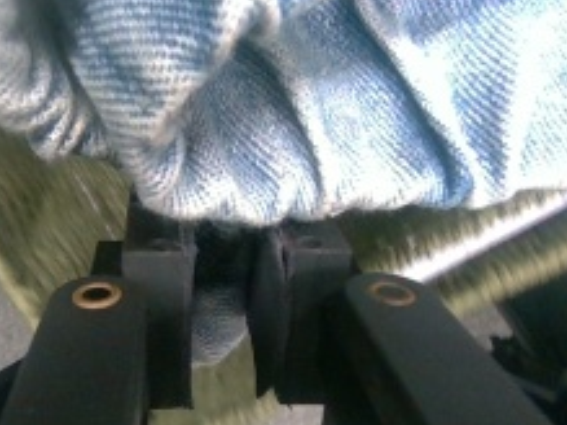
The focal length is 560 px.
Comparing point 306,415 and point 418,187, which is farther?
point 306,415

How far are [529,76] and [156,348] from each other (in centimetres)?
7.2

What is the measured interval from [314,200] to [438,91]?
0.025 m

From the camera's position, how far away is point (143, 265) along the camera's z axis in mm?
84

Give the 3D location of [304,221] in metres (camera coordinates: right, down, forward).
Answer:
(0.003, 0.002, 0.094)

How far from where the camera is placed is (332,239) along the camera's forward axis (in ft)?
0.303

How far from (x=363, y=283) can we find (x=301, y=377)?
0.020 metres

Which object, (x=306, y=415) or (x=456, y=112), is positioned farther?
(x=306, y=415)

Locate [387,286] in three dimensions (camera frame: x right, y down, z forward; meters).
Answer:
(0.015, 0.011, 0.085)

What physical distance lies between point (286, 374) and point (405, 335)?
2.5 centimetres

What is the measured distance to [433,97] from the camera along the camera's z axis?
92mm

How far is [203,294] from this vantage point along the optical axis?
100 mm

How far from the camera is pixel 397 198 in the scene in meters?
0.099

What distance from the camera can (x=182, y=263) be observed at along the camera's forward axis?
8.4 cm

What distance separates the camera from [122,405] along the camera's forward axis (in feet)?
0.197

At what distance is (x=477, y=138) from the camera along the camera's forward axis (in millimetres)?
98

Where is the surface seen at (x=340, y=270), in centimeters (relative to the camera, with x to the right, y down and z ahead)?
(0.8, 0.9, 9.0)

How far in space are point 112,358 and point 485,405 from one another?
1.69 inches

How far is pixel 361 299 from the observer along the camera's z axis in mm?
82

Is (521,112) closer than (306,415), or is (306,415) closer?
(521,112)

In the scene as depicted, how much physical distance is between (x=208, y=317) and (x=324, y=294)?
0.077ft
